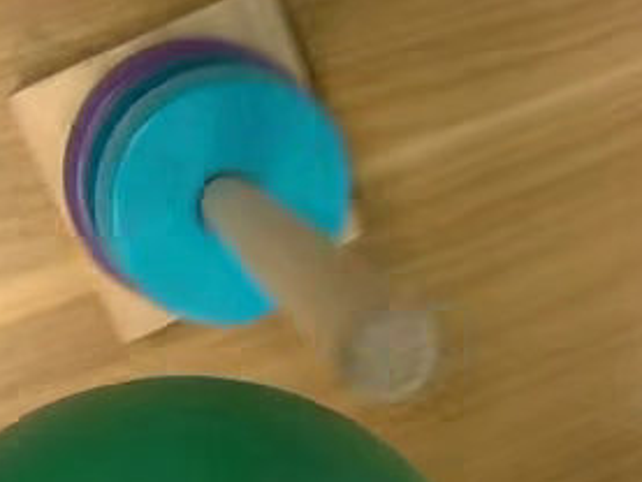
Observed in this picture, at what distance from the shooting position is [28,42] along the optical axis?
0.890 ft

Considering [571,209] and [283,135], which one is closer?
[283,135]

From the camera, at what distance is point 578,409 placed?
1.179ft

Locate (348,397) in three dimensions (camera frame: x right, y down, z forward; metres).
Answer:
(0.009, 0.057, 0.331)

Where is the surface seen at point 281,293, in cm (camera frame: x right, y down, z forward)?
(-0.7, 0.9, 14.8)

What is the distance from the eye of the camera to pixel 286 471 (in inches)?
2.96

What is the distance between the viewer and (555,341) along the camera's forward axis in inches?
13.76

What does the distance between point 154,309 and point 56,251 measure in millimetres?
39

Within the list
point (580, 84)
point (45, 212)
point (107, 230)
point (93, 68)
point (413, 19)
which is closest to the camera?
point (107, 230)

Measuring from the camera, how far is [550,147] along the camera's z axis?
33.0 cm

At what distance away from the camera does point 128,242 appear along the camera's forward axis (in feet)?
0.714

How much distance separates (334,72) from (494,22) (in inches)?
2.20

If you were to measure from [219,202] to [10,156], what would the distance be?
106 mm

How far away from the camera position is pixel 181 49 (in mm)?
249

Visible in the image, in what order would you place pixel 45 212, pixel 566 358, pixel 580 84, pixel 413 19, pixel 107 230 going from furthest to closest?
pixel 566 358 > pixel 580 84 > pixel 413 19 > pixel 45 212 > pixel 107 230

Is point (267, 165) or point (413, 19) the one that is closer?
point (267, 165)

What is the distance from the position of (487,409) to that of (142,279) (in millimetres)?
173

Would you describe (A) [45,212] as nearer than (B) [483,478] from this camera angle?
Yes

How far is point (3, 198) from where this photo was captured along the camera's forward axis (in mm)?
279

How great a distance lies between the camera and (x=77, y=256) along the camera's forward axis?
0.952 ft

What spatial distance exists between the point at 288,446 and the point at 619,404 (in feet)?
1.024

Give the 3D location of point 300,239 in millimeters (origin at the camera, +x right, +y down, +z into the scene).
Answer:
(-4, 0, 155)

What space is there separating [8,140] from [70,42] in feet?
0.117
